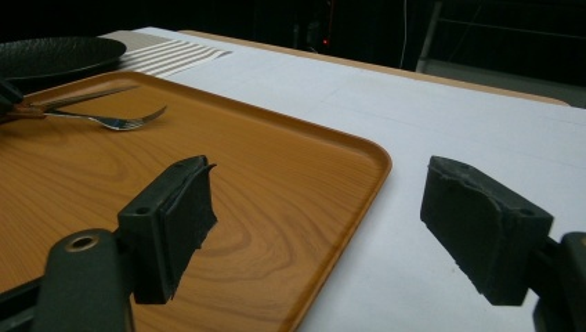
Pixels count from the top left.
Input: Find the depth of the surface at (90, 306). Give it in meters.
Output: approx. 0.047 m
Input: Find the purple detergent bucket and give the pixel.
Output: I can't see the purple detergent bucket here.
